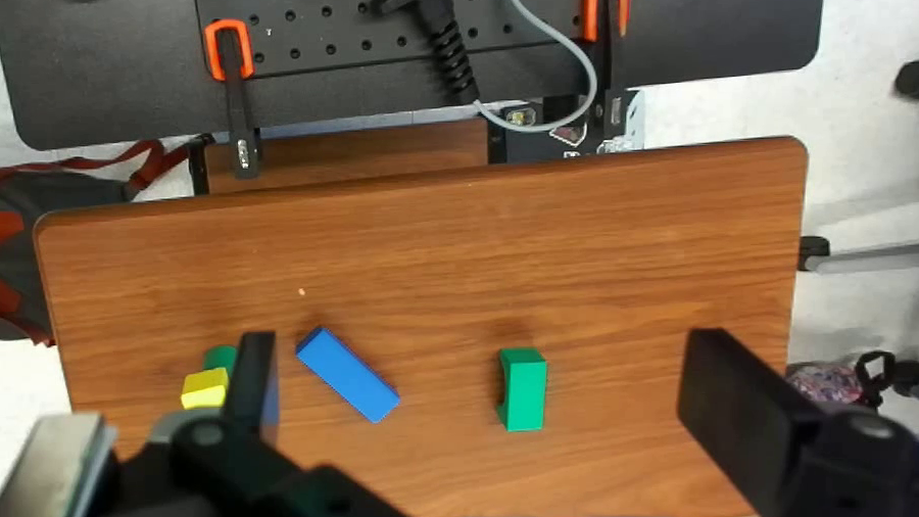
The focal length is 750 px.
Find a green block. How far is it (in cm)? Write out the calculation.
Pixel: (523, 361)
Edges: (520, 431), (523, 349)
Size in the image = sqrt((523 - 520)^2 + (431 - 349)^2) = 82 px
True size: about 6.8 cm
Distance = focal length * true size / size in the image = 750 * 6.8 / 82 = 62.2 cm
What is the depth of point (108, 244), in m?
0.57
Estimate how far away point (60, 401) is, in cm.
140.5
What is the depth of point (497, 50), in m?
0.53
